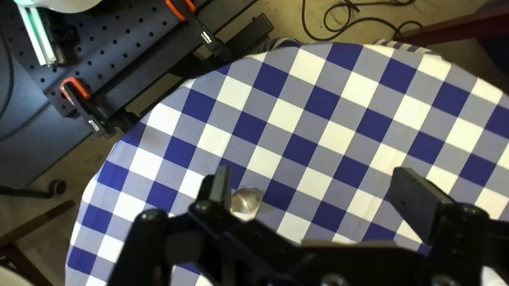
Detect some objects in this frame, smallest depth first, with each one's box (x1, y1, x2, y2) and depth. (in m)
- black orange clamp: [166, 0, 232, 64]; 0.413 m
- black orange clamp: [60, 77, 139, 138]; 0.443 m
- black perforated metal board: [0, 0, 179, 116]; 0.445 m
- blue checkered tablecloth: [66, 41, 509, 286]; 0.450 m

